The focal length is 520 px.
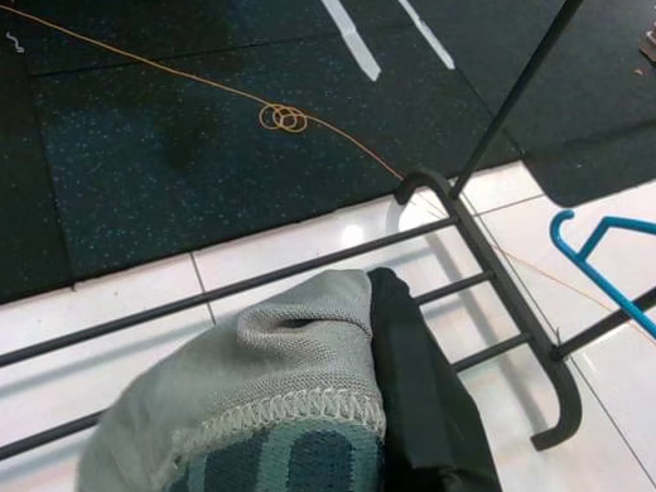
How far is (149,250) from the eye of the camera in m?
0.81

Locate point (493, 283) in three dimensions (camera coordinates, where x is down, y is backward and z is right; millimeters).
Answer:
(56, -777, 253)

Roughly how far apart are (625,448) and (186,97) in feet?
3.19

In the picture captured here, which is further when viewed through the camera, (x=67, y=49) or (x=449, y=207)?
(x=67, y=49)

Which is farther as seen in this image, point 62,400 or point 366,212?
point 366,212

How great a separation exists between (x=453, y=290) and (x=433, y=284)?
0.13 m

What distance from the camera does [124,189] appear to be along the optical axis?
2.778 feet

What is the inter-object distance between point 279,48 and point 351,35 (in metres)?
0.18

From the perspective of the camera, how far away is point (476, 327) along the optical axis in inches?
33.86

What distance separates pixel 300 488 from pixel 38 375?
2.481 ft

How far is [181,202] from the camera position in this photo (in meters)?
0.86

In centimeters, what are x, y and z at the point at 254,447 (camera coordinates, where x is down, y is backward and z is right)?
(2.6, -6.7, -1.0)

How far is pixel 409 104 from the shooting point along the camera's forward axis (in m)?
1.07

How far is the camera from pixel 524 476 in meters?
0.76

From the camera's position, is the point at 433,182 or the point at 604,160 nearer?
the point at 433,182

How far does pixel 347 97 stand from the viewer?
104.7cm

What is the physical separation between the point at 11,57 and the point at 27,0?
0.16 meters

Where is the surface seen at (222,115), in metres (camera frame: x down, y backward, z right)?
(-0.251, -0.963, -0.201)

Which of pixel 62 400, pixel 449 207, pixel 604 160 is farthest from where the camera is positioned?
pixel 604 160

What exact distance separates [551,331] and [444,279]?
205 millimetres

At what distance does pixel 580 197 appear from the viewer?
105.8 cm

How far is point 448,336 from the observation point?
84.3 cm

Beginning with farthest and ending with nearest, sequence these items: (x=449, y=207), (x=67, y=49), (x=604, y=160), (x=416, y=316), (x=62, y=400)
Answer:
(x=604, y=160), (x=67, y=49), (x=449, y=207), (x=62, y=400), (x=416, y=316)
